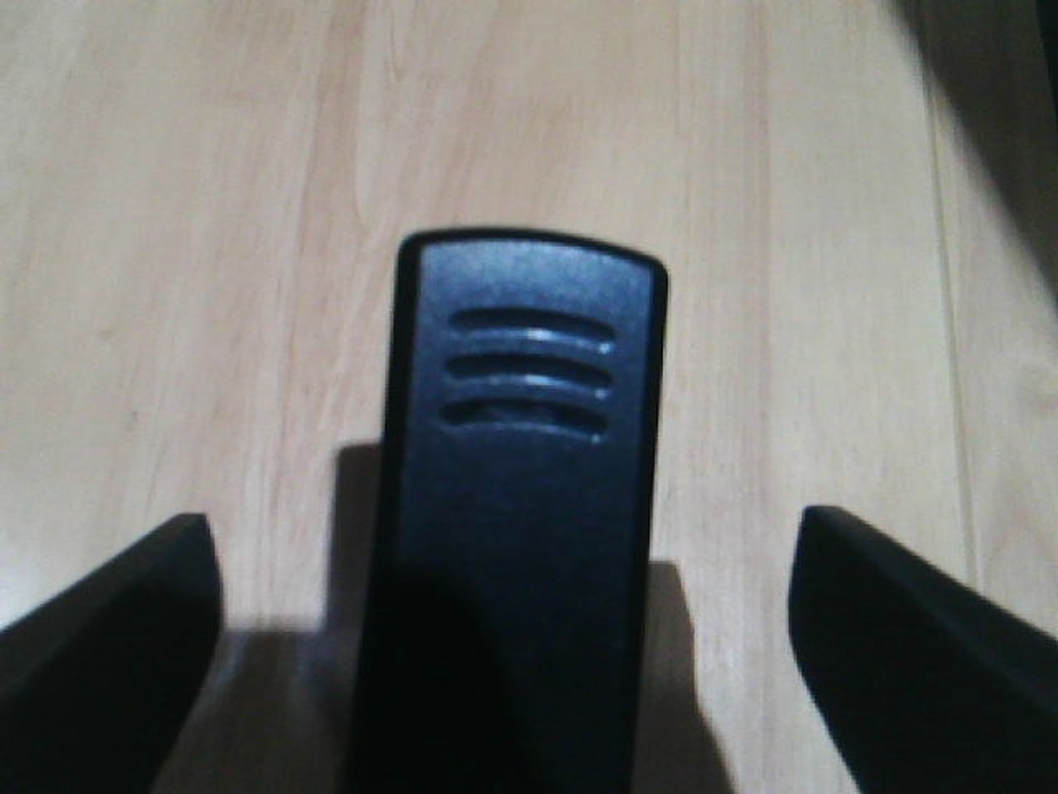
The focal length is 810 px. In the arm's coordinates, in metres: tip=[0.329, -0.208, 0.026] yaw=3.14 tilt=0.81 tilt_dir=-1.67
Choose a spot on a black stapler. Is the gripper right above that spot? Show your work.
Black stapler: pixel (521, 498)
Going straight down, the gripper lands at: (508, 569)
Error right in the picture ≈ -0.003 m
Error up in the picture ≈ 0.000 m
Picture right, in the arm's axes = (cos(yaw), sin(yaw)) = (cos(3.14), sin(3.14)) = (-1.000, 0.002)
Picture up, in the arm's axes = (-sin(yaw), cos(yaw)) = (-0.002, -1.000)
Move = error right * picture right + error up * picture up = -0.003 * (-1.000, 0.002) + 0.000 * (-0.002, -1.000) = (0.003, 0.000) m
New position = tip + move = (0.329, -0.208) + (0.003, 0.000) = (0.332, -0.208) m
Length of the move = sqrt(0.003^2 + 0.000^2) = 0.003 m
Lined up (within 0.02 m)? 0.003 < 0.02, so yes
